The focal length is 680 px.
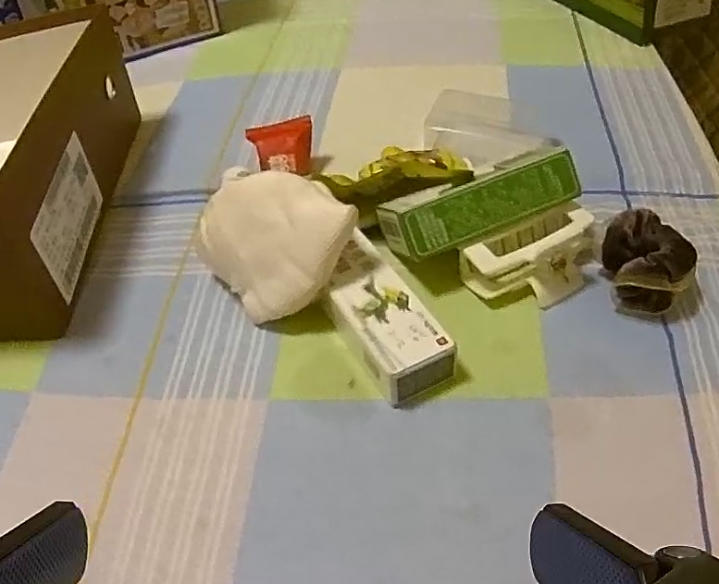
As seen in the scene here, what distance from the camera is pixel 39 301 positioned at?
0.38m

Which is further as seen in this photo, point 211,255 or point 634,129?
point 634,129

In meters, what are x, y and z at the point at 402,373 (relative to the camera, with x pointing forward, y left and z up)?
(0.336, -0.021, -0.039)

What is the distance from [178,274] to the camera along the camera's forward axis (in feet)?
1.43

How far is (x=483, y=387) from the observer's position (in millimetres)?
356

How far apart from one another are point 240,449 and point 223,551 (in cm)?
5.7

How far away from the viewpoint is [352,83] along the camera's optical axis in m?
0.58

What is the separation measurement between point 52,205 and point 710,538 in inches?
15.95

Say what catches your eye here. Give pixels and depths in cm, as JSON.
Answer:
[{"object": "long white carton", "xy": [392, 341], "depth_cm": 34.9}, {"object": "red packet", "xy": [280, 147], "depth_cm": 47.0}, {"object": "green box", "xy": [482, 198], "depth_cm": 38.8}, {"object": "dark scrunchie", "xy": [648, 259], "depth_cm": 36.3}, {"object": "white cloth", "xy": [278, 244], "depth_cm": 37.2}, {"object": "crumpled green-yellow wrapper", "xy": [397, 171], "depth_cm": 42.5}]

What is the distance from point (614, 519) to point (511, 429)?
2.76 inches

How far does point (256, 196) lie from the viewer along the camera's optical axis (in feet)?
1.23

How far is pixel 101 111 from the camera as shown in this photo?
474 mm

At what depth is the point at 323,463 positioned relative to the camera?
331 mm

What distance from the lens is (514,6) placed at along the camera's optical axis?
0.66 metres

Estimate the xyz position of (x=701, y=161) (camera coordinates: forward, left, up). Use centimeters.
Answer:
(47.4, -26.0, 10.2)

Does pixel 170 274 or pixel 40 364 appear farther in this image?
pixel 170 274

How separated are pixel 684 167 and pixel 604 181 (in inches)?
2.81

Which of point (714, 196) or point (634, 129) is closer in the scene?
point (714, 196)
